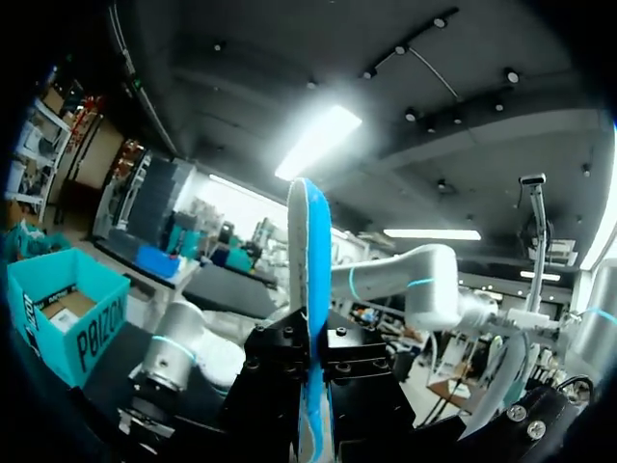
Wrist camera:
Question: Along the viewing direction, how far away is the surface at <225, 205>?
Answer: 4353 millimeters

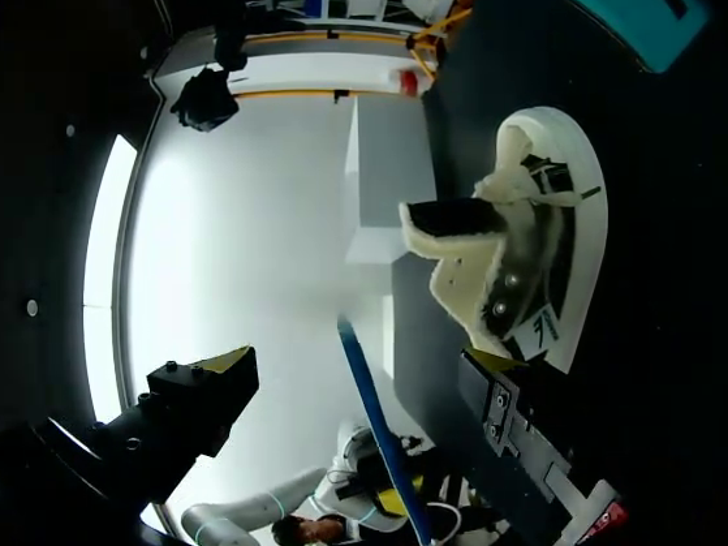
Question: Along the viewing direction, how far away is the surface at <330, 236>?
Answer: 1618 millimeters

